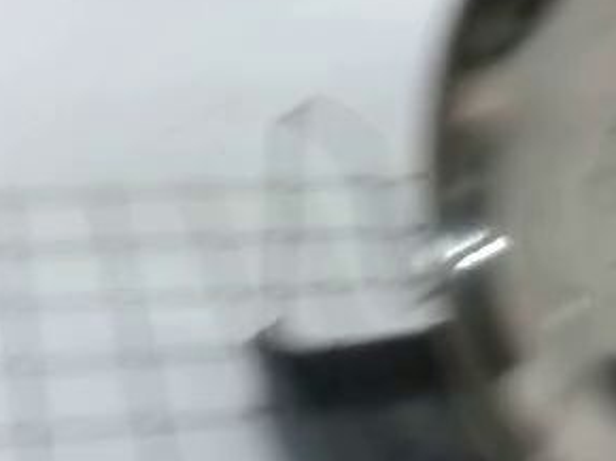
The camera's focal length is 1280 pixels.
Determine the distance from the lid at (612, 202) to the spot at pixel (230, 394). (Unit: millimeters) 171mm
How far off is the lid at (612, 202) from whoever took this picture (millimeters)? 431mm
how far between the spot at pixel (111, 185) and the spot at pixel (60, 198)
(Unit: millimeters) 26mm
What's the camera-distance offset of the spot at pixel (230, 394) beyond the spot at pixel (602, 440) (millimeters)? 73mm
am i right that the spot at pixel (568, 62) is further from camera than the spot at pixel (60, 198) No
